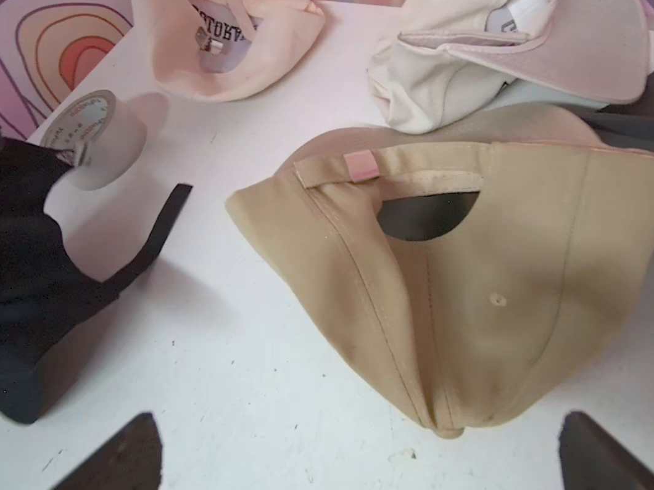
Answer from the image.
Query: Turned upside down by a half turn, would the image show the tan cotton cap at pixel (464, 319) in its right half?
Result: no
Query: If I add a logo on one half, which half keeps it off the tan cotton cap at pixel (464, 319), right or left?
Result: left
